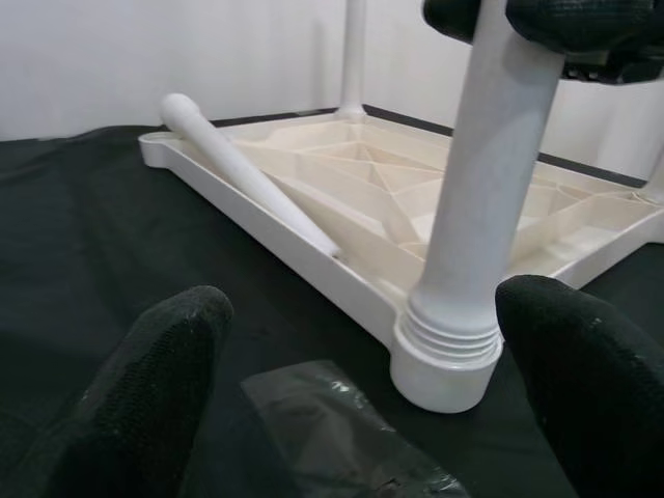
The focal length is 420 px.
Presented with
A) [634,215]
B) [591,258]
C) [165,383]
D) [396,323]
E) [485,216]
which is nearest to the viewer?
[165,383]

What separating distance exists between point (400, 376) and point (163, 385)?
0.152 metres

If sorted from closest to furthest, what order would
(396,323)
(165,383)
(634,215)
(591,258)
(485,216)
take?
1. (165,383)
2. (485,216)
3. (396,323)
4. (591,258)
5. (634,215)

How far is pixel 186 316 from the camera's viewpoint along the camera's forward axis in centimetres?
7.9

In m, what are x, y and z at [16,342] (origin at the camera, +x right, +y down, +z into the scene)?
(-0.173, 0.051, 0.225)

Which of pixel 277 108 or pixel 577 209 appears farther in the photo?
pixel 277 108

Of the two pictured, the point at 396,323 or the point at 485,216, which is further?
the point at 396,323

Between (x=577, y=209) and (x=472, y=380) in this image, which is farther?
(x=577, y=209)

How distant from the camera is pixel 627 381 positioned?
0.064 metres

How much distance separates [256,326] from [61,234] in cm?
19.9

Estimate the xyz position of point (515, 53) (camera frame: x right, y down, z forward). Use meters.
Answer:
(0.057, -0.062, 0.133)

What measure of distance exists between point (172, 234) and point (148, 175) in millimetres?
158

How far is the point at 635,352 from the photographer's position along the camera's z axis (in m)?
0.065

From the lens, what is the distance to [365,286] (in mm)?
228

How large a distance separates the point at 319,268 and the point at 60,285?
0.170 m

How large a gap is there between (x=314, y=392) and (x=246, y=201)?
0.557 ft

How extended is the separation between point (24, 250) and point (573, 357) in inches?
14.15

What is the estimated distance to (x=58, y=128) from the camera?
598 millimetres

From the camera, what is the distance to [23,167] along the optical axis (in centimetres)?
46.4

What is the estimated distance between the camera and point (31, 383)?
20.3 cm

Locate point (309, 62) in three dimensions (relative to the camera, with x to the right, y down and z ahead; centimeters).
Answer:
(-5.0, -34.6, 78.3)

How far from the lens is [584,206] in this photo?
0.375 m

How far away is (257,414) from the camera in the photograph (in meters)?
0.195
